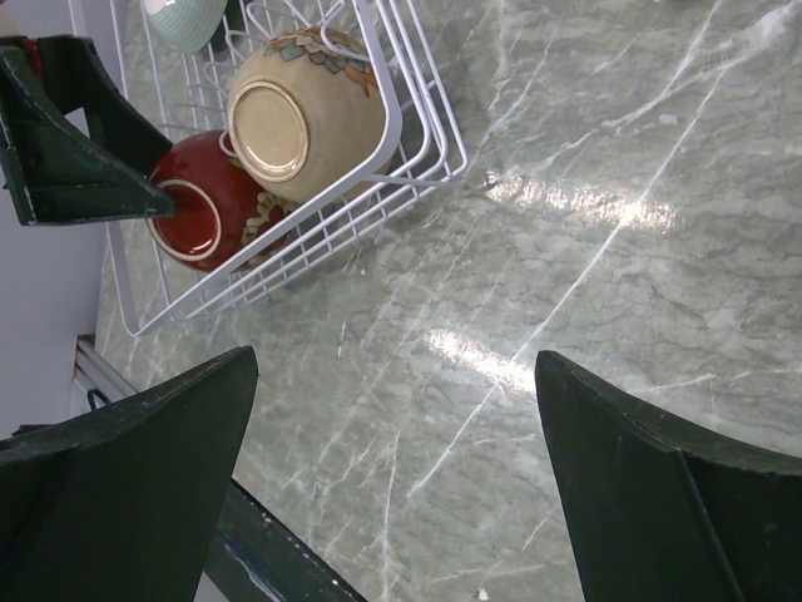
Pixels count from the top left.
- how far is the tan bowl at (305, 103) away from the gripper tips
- I'd put it at 19.0cm.
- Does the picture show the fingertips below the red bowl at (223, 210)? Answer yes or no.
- Yes.
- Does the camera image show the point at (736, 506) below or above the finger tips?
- In the camera image, the point at (736, 506) is below the finger tips.
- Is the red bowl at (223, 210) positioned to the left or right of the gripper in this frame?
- Left.
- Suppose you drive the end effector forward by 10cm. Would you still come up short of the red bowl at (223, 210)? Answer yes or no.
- Yes.
